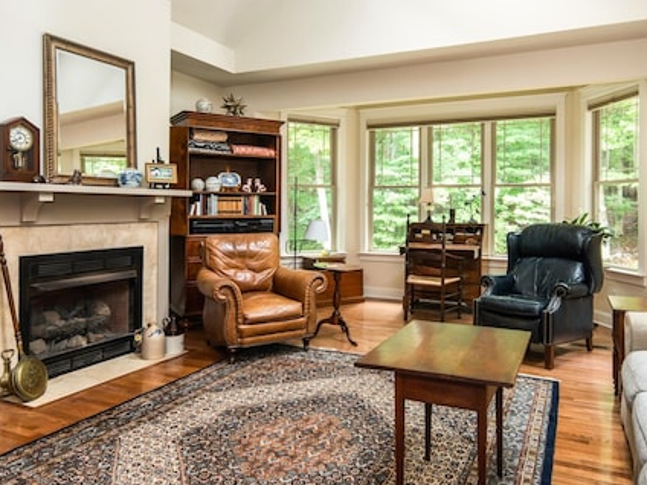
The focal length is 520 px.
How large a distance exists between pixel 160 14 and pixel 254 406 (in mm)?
3292

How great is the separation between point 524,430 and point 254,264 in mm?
2502

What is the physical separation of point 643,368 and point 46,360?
137 inches

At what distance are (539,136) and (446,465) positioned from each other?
4445 millimetres

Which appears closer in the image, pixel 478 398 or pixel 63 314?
pixel 478 398

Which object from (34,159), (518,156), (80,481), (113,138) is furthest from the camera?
(518,156)

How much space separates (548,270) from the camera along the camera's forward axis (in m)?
4.43

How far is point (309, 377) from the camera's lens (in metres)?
3.56

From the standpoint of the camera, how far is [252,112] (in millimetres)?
5893

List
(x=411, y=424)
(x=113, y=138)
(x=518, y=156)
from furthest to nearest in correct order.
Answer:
(x=518, y=156), (x=113, y=138), (x=411, y=424)

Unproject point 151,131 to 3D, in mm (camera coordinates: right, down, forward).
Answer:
(-1437, -939, 4356)

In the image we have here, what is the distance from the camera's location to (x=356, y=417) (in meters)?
2.91

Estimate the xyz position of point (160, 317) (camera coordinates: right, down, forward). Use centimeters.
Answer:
(-136, 62, 452)

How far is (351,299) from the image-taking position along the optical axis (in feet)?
20.5

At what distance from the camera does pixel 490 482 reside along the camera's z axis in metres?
2.25

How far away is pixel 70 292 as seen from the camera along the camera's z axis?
3.98 m

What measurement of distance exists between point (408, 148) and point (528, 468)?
4638 mm

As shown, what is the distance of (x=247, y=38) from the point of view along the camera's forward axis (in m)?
5.28

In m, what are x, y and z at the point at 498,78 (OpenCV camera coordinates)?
(1.62, -1.52, 4.60)

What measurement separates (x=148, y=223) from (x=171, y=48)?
5.38ft

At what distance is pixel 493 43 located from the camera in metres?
4.21

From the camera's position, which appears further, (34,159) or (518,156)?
(518,156)
